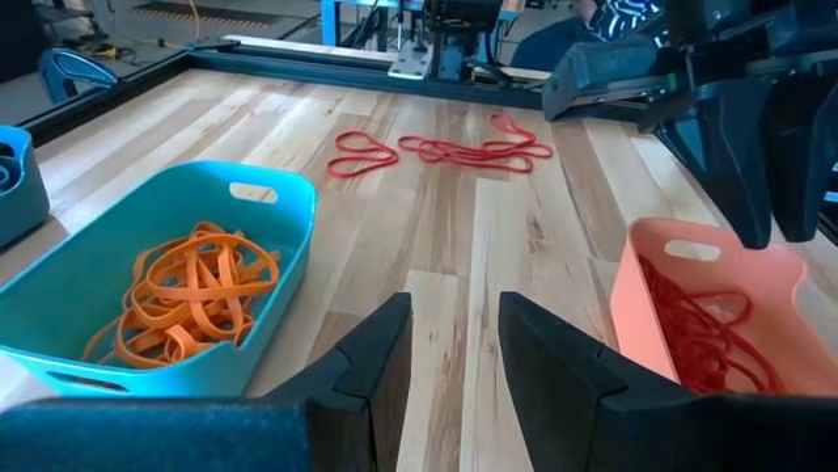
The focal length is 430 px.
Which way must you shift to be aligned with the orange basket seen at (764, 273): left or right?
right
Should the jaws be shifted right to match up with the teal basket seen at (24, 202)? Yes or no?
no
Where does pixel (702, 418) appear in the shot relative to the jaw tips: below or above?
below
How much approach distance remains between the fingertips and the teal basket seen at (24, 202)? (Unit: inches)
7.0 inches
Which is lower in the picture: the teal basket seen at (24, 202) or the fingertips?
the fingertips
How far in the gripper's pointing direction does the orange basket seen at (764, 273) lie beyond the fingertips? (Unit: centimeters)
14.0 centimeters
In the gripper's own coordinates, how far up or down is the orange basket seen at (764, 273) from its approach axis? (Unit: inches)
down 2.1 inches
